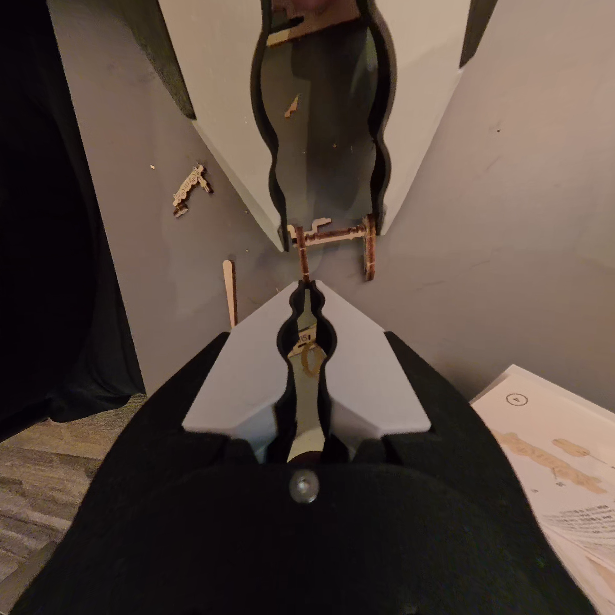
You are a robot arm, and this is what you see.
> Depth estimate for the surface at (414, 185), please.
130 mm.
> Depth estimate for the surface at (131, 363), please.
260 mm.
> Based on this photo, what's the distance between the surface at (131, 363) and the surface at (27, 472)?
2382 mm.
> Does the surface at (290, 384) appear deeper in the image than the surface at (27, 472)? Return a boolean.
False
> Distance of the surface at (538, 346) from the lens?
127 mm.
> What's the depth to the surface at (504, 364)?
133 mm.
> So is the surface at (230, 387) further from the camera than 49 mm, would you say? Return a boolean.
True
